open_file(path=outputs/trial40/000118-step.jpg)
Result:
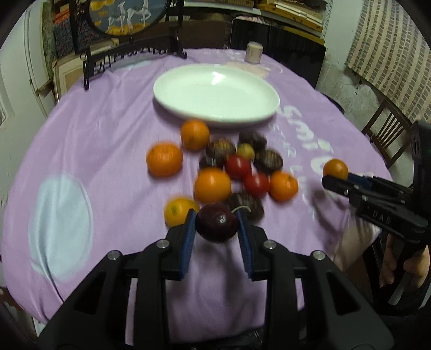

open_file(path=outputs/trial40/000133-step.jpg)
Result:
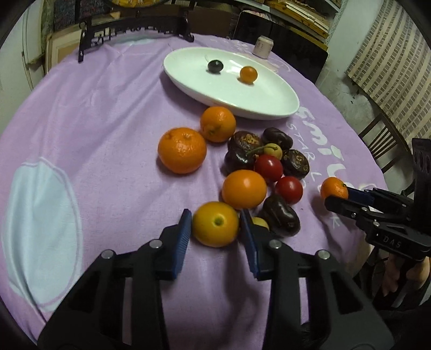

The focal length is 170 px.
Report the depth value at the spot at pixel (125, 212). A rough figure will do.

118 millimeters

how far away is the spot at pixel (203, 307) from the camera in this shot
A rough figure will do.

91 millimeters

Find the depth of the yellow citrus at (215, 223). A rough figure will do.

108 millimeters

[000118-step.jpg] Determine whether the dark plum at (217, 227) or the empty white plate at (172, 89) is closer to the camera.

the dark plum

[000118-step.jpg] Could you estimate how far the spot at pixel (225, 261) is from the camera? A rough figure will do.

143 millimeters

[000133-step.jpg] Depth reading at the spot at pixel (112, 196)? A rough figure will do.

121 millimeters

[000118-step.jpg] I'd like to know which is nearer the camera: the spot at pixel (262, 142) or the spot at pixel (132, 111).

the spot at pixel (262, 142)

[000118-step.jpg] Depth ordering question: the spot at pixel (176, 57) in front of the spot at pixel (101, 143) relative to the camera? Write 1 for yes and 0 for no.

0

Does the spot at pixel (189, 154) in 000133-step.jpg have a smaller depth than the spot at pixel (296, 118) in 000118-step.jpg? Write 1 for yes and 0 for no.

1

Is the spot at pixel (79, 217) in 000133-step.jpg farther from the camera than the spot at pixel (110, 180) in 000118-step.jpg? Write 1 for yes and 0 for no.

0

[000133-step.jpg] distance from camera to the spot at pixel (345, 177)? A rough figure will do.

228 millimeters

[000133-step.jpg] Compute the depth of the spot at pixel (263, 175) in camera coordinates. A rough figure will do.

162 millimeters

